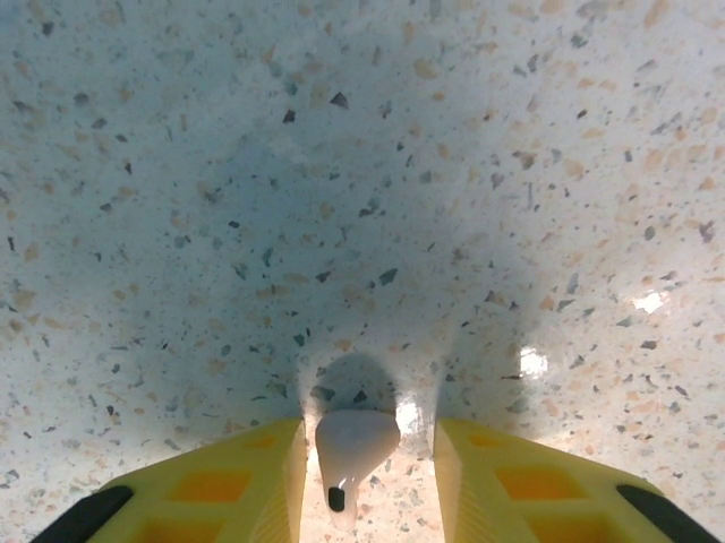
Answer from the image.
quick q: the point at 34,505 under 9.7 inches from the cam? Format: JSON
Answer: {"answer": true}
camera to the point at 37,432 distance pls
In inches, please. Format: JSON
Answer: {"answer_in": 3.7}
What depth would a depth sensor at the camera report for the point at 109,160, in inches? Format: JSON
Answer: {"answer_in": 2.9}
Could you work out the distance between the point at 548,361 and the point at 638,332, in inches? Format: JSON
Answer: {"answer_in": 0.7}
What's the camera depth reading for the point at 276,390, in inches? Format: JSON
Answer: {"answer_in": 3.5}
does the camera sit more than 8.1 inches from the point at 638,332
Format: JSON
Answer: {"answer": false}
